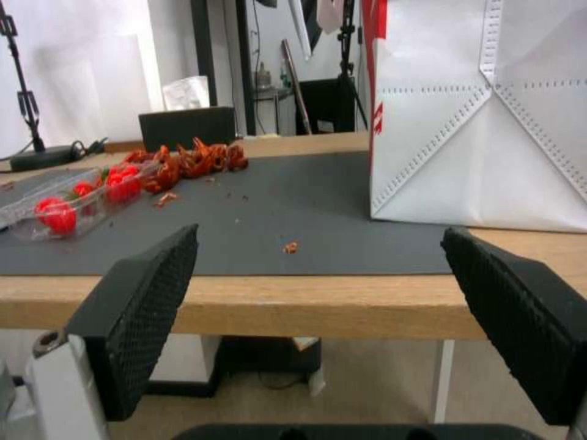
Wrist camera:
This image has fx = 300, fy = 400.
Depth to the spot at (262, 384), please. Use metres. It's 1.196 m away.
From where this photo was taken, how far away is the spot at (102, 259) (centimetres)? Around 28.9 cm.
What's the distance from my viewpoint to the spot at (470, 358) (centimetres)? 121.2 cm, roughly.
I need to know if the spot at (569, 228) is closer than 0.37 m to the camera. yep
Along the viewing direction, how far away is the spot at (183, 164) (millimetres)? It's 518 mm away.
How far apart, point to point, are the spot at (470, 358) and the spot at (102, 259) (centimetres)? approx 136.1 cm
